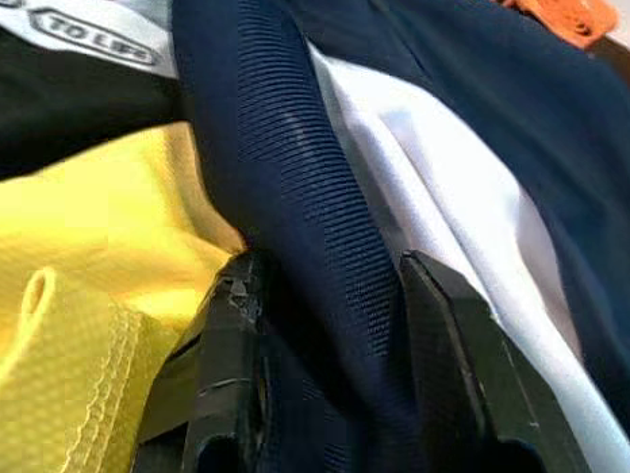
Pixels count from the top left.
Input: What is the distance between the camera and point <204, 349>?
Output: About 7.4 cm.
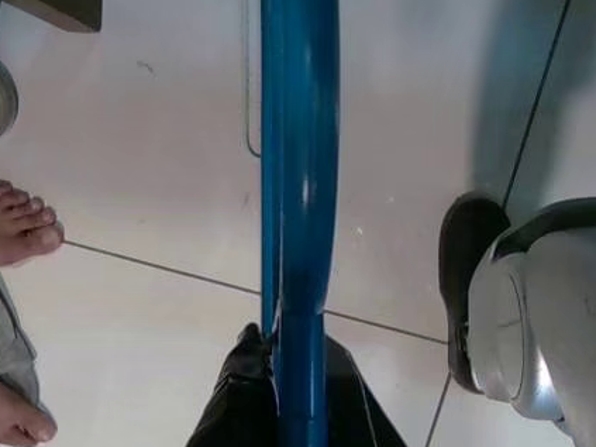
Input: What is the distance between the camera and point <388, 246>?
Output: About 59.4 cm.
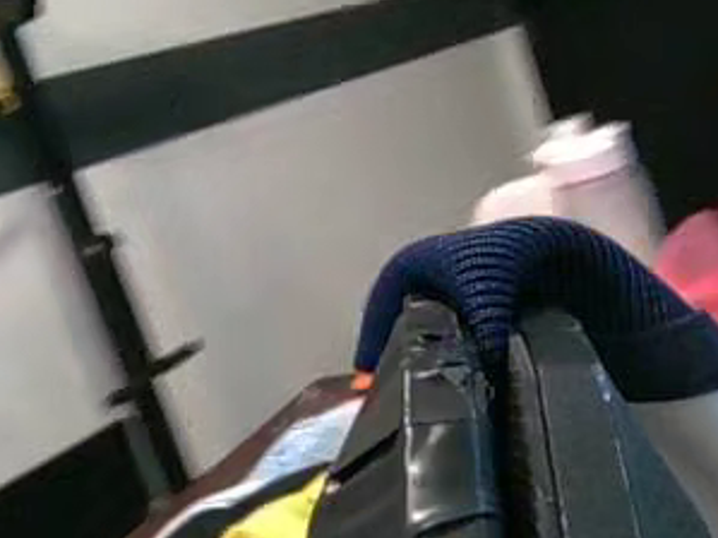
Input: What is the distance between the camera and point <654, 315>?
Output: About 11.9 cm.
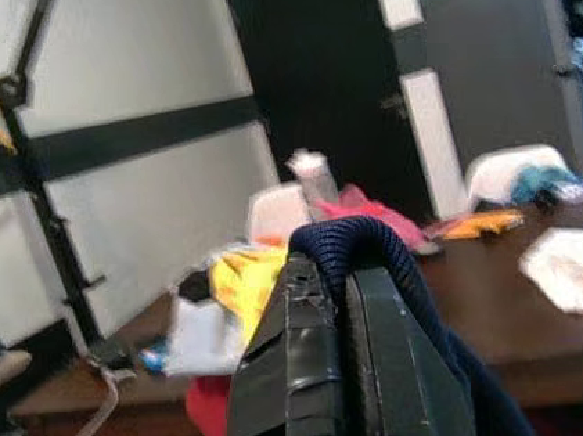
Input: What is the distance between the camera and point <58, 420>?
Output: About 84.6 cm.
